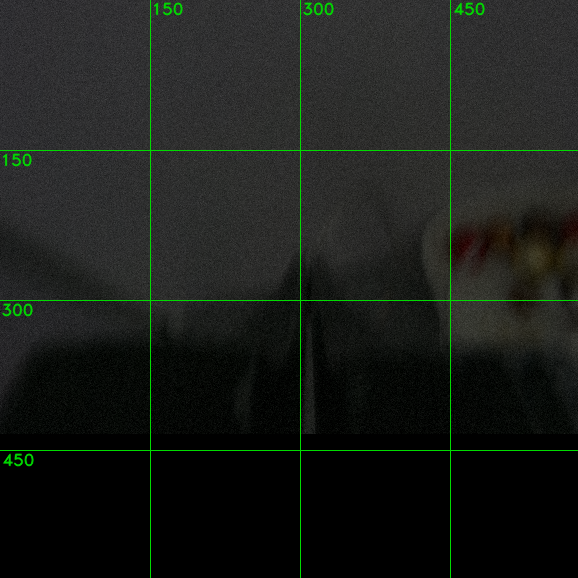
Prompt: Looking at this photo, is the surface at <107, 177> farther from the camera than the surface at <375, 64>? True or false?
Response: true

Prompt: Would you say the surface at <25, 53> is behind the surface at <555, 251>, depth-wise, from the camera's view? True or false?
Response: false

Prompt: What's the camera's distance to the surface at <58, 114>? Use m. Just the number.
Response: 0.348

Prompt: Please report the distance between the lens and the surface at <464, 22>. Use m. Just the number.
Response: 0.327

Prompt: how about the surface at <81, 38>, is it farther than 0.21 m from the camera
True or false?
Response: true

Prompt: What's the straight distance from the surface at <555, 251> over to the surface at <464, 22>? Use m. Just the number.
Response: 0.385

